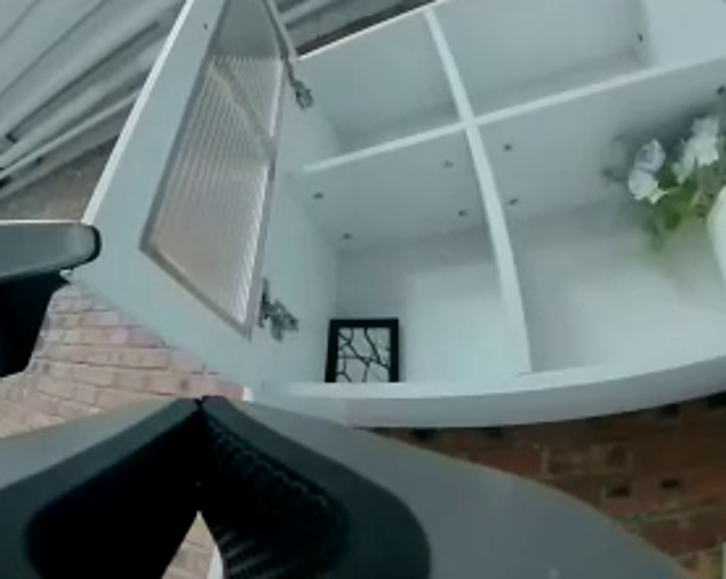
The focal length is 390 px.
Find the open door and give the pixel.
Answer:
[221,142]

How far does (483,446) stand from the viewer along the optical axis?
62.5cm

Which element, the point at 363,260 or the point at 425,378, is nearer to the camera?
the point at 425,378

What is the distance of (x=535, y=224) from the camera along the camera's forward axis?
67.7 cm

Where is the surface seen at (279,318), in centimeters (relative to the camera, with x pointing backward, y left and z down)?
(-51.4, 10.6, 3.9)

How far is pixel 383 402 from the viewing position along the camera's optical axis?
426 millimetres

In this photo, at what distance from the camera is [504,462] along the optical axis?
0.611 metres

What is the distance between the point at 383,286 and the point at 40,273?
58.3 centimetres

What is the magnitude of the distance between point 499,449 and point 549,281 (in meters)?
0.255

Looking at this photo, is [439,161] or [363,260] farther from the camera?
[363,260]

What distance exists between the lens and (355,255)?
0.759 m

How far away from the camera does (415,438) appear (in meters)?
0.653

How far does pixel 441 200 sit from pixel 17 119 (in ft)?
6.811

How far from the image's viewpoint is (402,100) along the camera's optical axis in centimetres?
81.8

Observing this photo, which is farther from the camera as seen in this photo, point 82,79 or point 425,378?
point 82,79

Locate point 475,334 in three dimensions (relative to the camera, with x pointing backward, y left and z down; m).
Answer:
(-0.636, -0.170, 0.068)

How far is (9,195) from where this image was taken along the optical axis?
1982mm

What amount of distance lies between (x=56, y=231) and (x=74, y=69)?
5.409 feet
